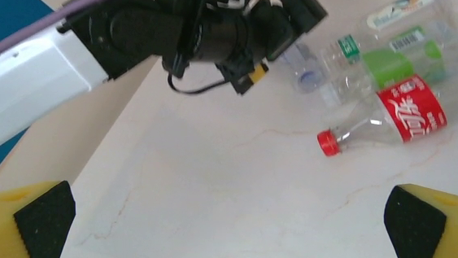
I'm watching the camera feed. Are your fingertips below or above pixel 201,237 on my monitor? above
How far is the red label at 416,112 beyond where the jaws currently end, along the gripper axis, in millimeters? 205 millimeters
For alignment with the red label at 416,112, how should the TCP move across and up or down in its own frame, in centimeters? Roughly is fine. right: 19 centimeters and down: 10 centimeters
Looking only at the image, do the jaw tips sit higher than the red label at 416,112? no
